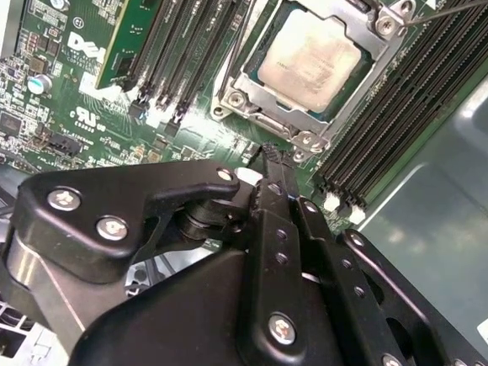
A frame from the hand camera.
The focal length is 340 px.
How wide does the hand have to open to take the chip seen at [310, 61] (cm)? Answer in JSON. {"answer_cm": 4.3}
